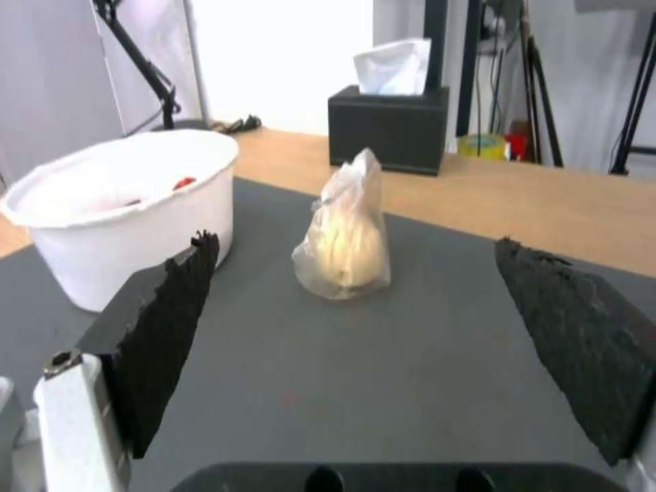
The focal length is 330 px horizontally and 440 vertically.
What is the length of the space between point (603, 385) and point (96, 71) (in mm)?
1352

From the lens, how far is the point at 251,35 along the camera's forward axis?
31.44 inches

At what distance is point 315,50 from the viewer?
0.724 m

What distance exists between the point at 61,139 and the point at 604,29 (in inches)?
113.27

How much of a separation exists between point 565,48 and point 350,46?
2274mm

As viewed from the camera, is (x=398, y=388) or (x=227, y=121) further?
(x=227, y=121)

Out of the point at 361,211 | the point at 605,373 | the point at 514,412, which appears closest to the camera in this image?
the point at 605,373

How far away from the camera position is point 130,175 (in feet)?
1.494

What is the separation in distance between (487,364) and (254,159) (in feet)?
1.817

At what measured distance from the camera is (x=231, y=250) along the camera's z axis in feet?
1.294

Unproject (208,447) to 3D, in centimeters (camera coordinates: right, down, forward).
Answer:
(-8.4, 10.7, 23.1)

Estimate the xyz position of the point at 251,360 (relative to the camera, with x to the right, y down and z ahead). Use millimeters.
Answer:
(-66, 74, 282)

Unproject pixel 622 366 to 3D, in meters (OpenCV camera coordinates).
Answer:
(0.066, 0.020, 0.073)

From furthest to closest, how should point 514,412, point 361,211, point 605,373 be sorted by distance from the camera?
point 361,211
point 514,412
point 605,373

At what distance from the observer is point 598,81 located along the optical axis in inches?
85.18

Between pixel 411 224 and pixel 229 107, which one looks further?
pixel 229 107

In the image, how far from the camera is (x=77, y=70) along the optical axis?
3.308 ft

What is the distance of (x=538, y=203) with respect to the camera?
459 millimetres

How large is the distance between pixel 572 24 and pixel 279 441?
277.4 cm

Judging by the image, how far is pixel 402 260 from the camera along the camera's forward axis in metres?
0.371

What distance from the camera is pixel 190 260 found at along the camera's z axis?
0.105m

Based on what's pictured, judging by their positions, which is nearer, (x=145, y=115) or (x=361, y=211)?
(x=361, y=211)

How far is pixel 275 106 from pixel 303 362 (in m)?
0.658
